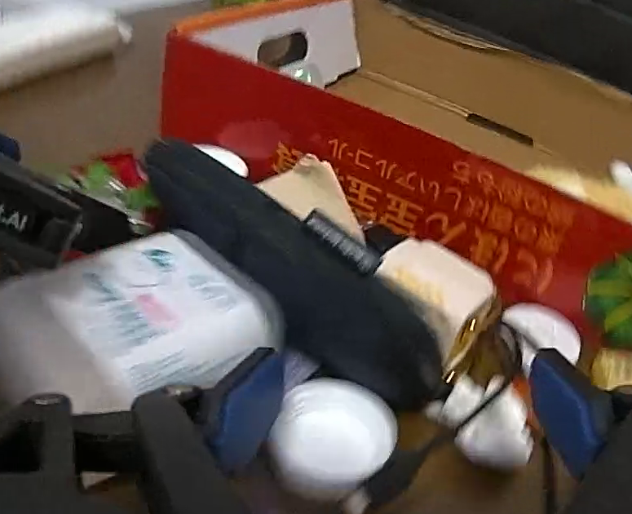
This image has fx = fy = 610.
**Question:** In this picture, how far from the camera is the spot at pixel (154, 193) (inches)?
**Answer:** roughly 9.0 inches

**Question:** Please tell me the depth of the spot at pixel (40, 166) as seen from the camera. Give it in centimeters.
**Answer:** roughly 31.0 centimeters

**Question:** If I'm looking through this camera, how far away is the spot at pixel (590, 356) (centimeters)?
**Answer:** roughly 26.3 centimeters

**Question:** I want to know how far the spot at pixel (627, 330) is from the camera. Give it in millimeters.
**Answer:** roughly 254 millimeters

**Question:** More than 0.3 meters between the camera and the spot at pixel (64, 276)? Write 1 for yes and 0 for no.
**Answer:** 0

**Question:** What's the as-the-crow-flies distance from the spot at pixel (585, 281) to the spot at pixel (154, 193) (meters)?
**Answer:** roughly 0.188 meters

